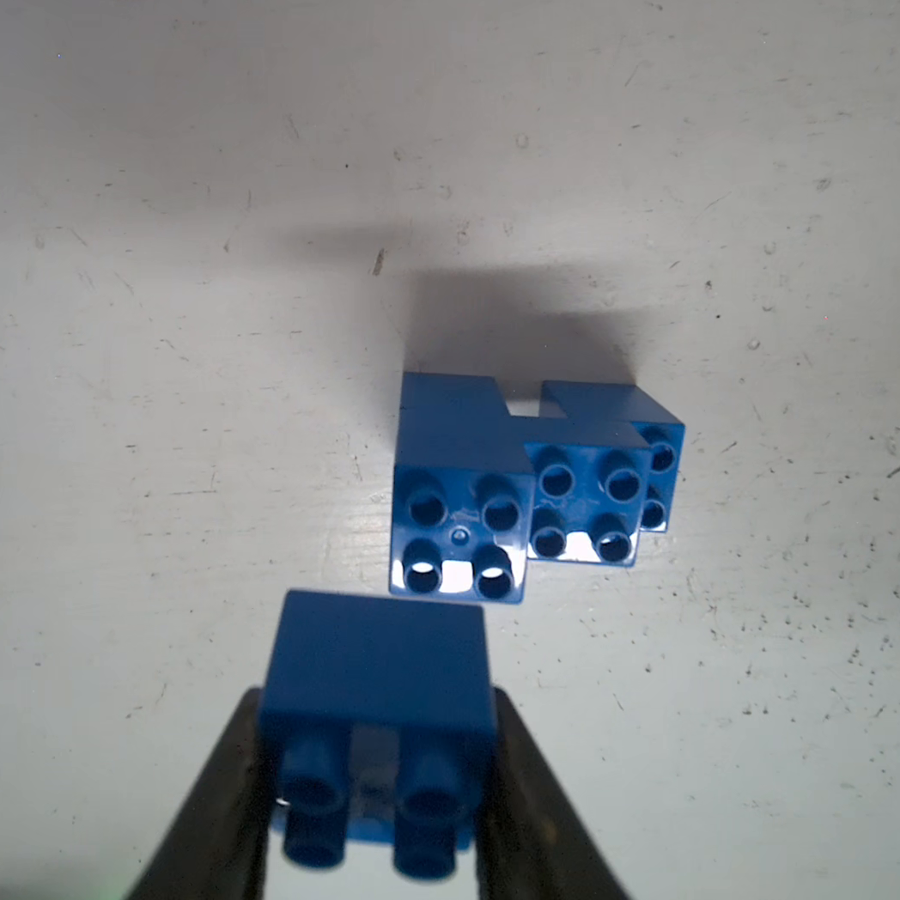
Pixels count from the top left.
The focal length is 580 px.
The blue square lego brick at pixel (377, 704) is approximately 0.031 metres in width.
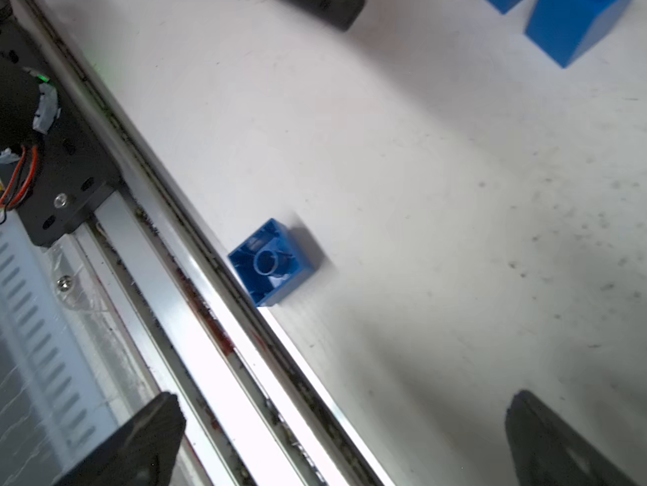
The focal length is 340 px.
The blue lego assembly at pixel (272, 265) is approximately 0.034 metres in width.
